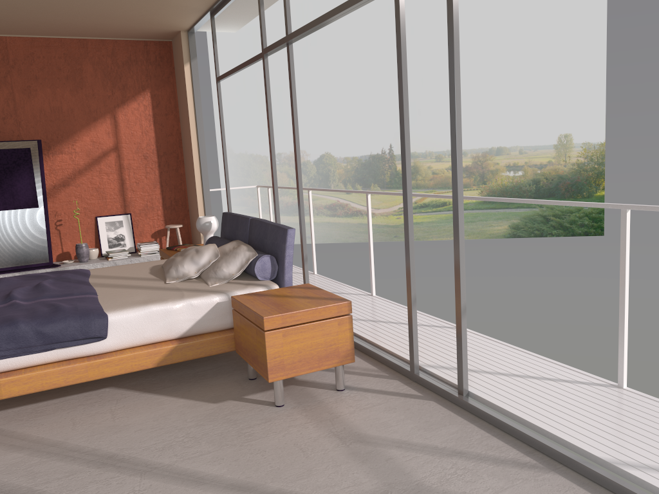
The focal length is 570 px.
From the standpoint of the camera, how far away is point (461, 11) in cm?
2228

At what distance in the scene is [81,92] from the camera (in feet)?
24.6

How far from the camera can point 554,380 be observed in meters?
3.28

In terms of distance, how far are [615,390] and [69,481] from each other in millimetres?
2827

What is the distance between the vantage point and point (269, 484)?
8.37ft

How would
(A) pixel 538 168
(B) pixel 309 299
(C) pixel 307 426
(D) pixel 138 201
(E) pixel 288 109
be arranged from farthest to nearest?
(E) pixel 288 109, (A) pixel 538 168, (D) pixel 138 201, (B) pixel 309 299, (C) pixel 307 426

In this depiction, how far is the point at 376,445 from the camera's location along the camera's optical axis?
2.83 m

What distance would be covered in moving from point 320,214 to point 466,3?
1025 cm

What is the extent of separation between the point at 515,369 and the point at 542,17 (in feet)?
71.0

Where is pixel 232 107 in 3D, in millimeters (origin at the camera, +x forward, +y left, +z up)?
(25031, 4276, 6139)

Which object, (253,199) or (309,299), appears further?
(253,199)

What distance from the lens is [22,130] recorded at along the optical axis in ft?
23.8

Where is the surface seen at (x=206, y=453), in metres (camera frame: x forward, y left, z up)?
(2.86, 0.61, -1.03)

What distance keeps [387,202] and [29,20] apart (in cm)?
1865

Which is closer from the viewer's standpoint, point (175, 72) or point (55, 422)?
point (55, 422)

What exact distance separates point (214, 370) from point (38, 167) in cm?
449

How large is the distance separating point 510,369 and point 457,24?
2018 mm

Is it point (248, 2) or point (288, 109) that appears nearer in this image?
point (248, 2)

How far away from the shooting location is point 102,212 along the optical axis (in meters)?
7.77

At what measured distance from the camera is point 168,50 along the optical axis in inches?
312

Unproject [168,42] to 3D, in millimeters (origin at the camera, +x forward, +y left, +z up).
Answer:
(7911, 2226, 2841)

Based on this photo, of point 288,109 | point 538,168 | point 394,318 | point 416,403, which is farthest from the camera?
point 288,109

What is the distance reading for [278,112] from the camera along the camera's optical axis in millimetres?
24604
